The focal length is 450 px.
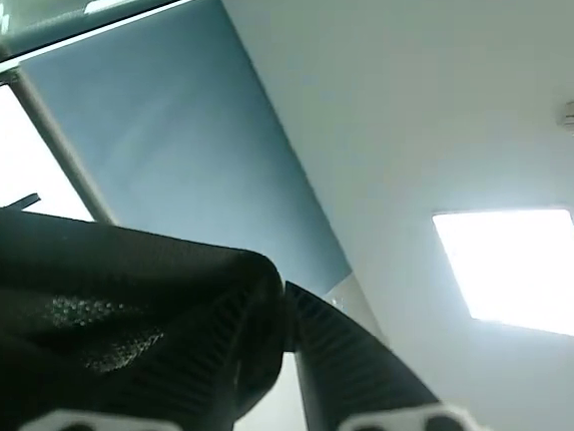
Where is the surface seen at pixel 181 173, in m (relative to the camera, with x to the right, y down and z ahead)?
(-0.398, -0.157, 1.717)

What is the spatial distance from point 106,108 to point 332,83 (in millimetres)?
793

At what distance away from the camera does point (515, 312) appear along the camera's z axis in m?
1.388

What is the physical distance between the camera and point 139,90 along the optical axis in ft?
5.383

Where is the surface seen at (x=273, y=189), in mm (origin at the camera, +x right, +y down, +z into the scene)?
(-54, -105, 1863)

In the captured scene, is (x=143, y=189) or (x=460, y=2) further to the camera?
(x=143, y=189)

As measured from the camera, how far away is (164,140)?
66.35 inches

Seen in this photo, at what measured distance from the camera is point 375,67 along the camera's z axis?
131.6 centimetres

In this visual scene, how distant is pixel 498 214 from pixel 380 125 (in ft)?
1.437

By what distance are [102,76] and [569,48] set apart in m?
1.395

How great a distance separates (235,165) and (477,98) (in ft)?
3.134

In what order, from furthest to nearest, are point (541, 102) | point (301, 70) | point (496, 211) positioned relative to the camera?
point (301, 70) > point (496, 211) > point (541, 102)

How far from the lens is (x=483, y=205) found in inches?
50.26

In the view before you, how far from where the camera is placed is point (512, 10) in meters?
0.944

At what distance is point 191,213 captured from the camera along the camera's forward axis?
174.2cm

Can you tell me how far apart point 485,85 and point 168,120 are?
109.1 centimetres

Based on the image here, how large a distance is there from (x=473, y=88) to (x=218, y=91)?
0.970m

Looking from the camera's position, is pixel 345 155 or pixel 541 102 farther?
pixel 345 155

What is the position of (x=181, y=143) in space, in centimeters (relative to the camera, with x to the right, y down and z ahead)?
(-39.5, -26.9, 170.9)

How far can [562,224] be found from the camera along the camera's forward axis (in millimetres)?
1119

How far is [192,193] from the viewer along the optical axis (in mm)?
1736

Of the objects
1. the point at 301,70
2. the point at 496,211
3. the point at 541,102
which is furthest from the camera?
the point at 301,70

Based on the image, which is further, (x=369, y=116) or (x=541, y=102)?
(x=369, y=116)
